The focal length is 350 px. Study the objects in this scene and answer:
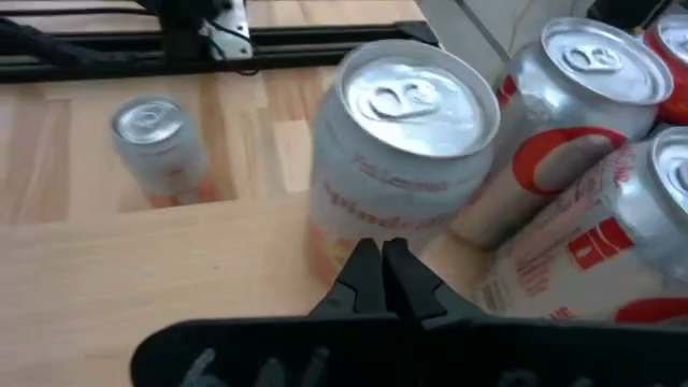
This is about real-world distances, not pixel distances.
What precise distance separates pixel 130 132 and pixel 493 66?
2.158 meters

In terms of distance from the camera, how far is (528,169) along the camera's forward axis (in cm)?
15.8

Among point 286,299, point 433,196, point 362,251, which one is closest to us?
point 362,251

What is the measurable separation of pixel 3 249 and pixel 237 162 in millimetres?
242

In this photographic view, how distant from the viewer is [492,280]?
0.611 ft

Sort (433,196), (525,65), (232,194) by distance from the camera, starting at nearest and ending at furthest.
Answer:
(433,196) → (525,65) → (232,194)

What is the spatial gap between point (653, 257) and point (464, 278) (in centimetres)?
11.0

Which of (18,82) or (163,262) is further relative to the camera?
(18,82)

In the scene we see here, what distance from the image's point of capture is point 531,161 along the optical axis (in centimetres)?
15.5

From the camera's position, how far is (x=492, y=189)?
17.8cm

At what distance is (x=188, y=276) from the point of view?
0.622 feet

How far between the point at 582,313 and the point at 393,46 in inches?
5.01

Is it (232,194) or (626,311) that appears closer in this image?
(626,311)

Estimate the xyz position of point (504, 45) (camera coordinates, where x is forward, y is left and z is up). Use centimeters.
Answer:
(216.2, -98.9, 93.2)

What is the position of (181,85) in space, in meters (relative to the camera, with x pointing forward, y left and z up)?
(0.465, 0.222, 0.147)

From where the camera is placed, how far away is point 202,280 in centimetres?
19.0

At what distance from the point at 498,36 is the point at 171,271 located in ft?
8.272

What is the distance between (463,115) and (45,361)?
21.2 centimetres

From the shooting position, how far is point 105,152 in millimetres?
392

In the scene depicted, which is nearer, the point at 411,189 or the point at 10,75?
the point at 411,189

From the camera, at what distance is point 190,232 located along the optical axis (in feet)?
0.666

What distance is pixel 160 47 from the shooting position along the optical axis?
48.0cm

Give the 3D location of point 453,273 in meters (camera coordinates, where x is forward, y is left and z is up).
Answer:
(0.212, -0.065, -0.048)
